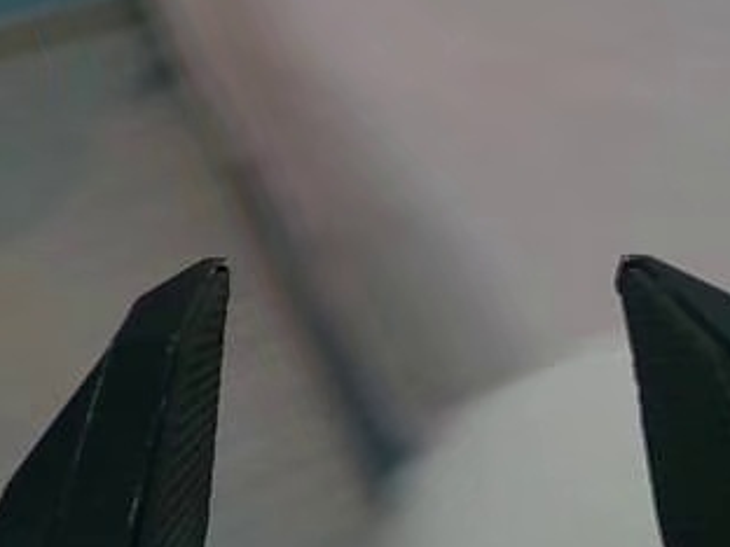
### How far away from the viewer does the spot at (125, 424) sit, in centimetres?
Around 7.9 centimetres.

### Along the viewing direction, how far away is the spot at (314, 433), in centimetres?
About 89.1 centimetres.

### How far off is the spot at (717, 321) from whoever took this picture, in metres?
It's about 0.093 metres away.

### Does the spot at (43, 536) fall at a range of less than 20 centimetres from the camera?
Yes

